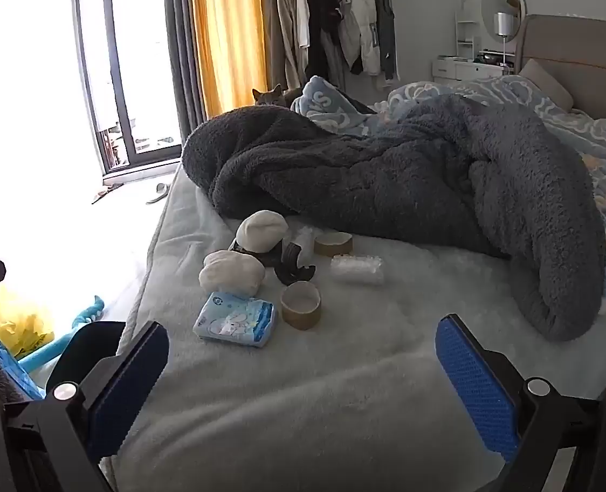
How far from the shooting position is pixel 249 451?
0.218 meters

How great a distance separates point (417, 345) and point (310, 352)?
0.105 meters

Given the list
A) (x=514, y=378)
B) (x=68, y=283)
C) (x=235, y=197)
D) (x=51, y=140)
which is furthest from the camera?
(x=51, y=140)

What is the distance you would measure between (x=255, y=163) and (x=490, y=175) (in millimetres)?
346

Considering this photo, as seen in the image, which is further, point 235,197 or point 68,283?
point 68,283

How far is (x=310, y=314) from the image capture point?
0.320 meters

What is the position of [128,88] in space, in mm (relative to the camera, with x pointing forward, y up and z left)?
(2036, 1168, 1320)

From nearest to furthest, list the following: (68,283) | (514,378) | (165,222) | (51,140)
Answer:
(514,378), (165,222), (68,283), (51,140)

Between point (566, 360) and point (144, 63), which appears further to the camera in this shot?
point (144, 63)

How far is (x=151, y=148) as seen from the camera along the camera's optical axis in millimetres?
2357

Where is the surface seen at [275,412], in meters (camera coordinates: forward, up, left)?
(0.246, -0.137, 0.022)

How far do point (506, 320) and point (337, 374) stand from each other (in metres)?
0.194

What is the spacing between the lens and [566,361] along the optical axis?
0.787 ft

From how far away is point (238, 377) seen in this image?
278mm

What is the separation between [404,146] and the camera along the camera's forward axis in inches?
20.12

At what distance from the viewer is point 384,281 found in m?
0.388

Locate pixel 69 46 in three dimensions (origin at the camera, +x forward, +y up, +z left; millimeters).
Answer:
(1564, 1365, 1643)

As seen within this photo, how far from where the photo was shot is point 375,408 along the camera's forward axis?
243 mm

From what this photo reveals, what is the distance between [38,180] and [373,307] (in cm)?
177.4

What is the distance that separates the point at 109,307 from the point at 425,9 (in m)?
2.819

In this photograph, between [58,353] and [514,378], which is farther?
[58,353]

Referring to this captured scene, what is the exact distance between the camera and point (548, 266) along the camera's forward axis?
243 mm

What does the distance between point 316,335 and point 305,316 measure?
0.073ft
